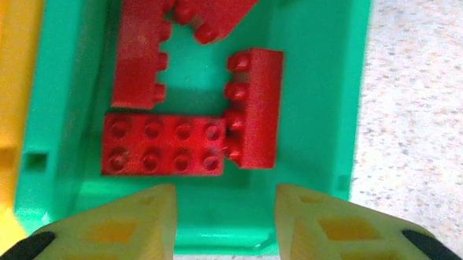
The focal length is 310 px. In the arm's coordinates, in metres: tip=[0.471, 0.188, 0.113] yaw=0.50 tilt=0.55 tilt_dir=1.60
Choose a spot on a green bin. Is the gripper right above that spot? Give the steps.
Green bin: at (315, 11)
Spot straight below the gripper: (188, 154)
Offset right in the image: about 0.059 m
Offset up in the image: about 0.073 m
Image right, in the arm's axes = (cos(yaw), sin(yaw)) = (cos(0.50), sin(0.50)) = (0.878, 0.479)
Image up, in the arm's axes = (-sin(yaw), cos(yaw)) = (-0.479, 0.878)
Move = offset right * image right + offset up * image up = 0.059 * (0.878, 0.479) + 0.073 * (-0.479, 0.878) = (0.017, 0.092) m
Target = tip + move = (0.471, 0.188) + (0.017, 0.092) = (0.488, 0.280) m
Length of the move = sqrt(0.017^2 + 0.092^2) = 0.094 m
Lined up (within 0.02 m)? 0.094 >= 0.02, so no
